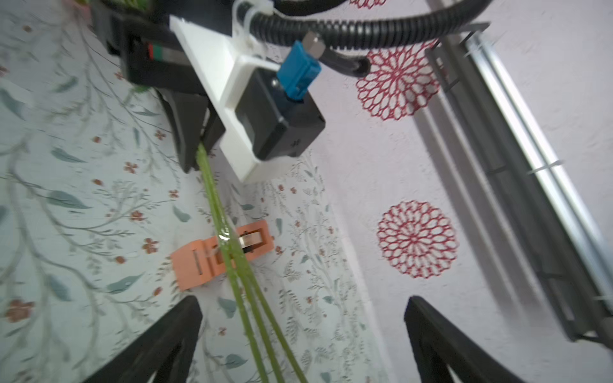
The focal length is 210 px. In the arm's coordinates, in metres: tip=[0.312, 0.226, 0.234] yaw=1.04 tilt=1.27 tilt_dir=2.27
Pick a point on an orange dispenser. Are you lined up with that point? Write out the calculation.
Orange dispenser: at (196, 259)
Going straight down, the gripper lands at: (144, 339)
Error right in the picture ~ 0.006 m
Error up in the picture ~ 0.064 m
Picture right, in the arm's axes = (cos(yaw), sin(yaw)) = (cos(1.04), sin(1.04)) = (0.506, 0.862)
Picture up, in the arm's axes = (-sin(yaw), cos(yaw)) = (-0.862, 0.506)
Move = error right * picture right + error up * picture up = 0.006 * (0.506, 0.862) + 0.064 * (-0.862, 0.506) = (-0.052, 0.038) m
Goal = tip + move = (0.312, 0.226) + (-0.052, 0.038) = (0.260, 0.264) m
Length of the move = sqrt((-0.052)**2 + 0.038**2) = 0.064 m
Lined up (within 0.02 m)? 0.064 >= 0.02, so no
